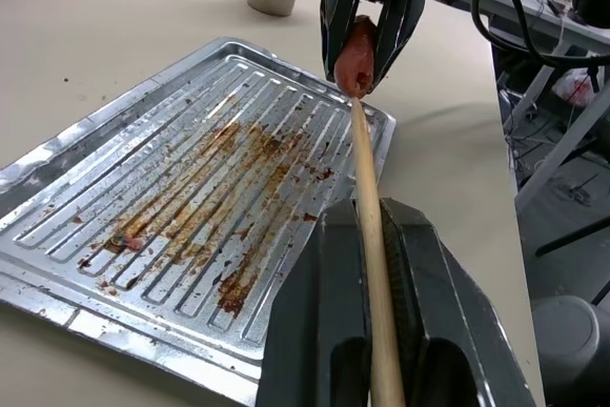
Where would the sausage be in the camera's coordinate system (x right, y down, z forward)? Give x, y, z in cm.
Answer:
(0.8, -4.9, 16.5)
